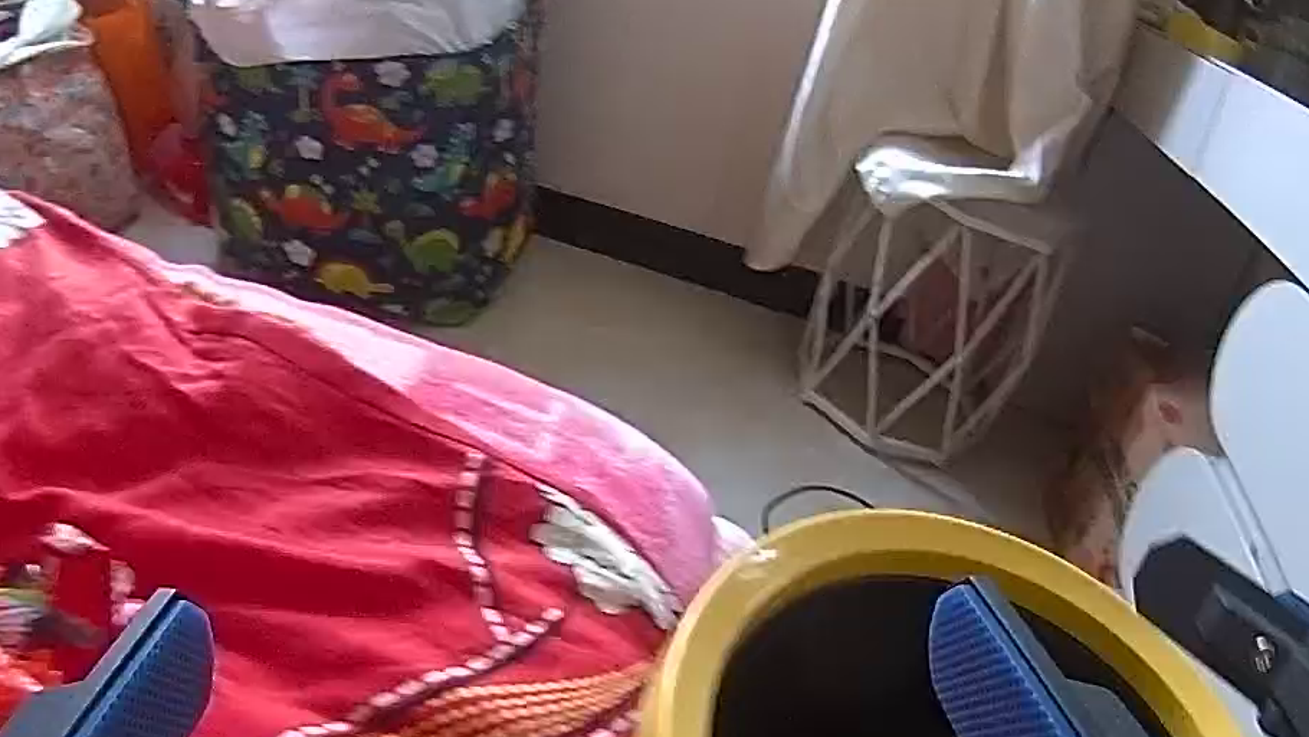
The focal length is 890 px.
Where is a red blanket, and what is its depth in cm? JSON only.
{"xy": [413, 733], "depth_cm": 25.2}
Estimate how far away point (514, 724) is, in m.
0.259
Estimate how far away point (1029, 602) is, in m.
0.341
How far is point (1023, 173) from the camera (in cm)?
103.5
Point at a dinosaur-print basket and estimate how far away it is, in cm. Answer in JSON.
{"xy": [381, 186], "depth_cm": 117.3}
